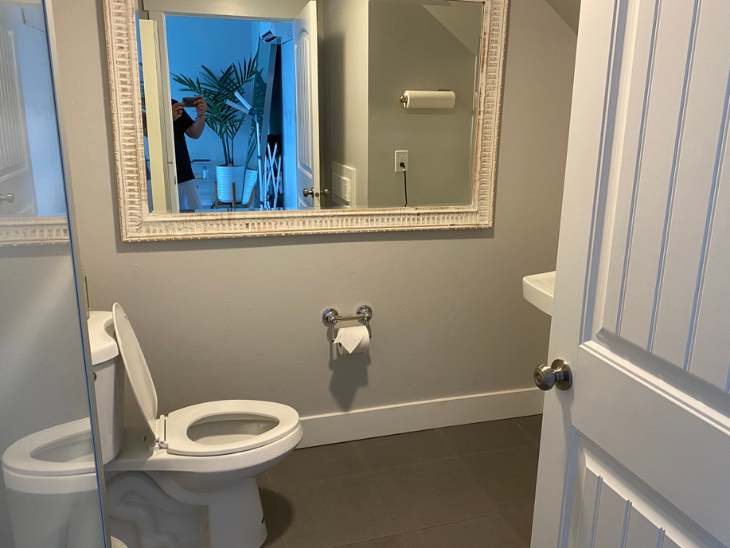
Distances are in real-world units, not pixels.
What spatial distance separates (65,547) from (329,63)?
194cm

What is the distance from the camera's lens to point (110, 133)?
2064mm

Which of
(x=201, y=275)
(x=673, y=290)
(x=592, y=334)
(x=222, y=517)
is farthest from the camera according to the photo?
(x=201, y=275)

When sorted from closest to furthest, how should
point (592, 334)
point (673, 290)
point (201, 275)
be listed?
point (673, 290) → point (592, 334) → point (201, 275)

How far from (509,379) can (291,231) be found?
1.28 metres

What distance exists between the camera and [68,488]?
641 mm

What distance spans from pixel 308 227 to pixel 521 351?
1200mm

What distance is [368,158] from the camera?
7.66ft

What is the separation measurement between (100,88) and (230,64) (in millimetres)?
441

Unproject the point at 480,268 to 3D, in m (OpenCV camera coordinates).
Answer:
(0.51, -0.02, 2.61)

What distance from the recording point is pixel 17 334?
1.47ft

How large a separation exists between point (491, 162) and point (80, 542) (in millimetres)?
2121

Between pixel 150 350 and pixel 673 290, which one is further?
pixel 150 350

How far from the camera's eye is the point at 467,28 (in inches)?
90.9

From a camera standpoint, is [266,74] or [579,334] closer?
[579,334]

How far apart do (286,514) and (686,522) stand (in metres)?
1.58

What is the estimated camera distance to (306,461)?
8.16 ft

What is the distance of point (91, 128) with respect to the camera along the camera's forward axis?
6.71 feet

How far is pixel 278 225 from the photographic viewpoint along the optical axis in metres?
2.29

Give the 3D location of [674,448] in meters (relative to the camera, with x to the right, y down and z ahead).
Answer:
(0.46, 0.26, 0.86)

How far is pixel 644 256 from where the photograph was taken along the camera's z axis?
90cm

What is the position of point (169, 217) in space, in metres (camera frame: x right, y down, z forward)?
(-0.71, -0.21, 2.16)
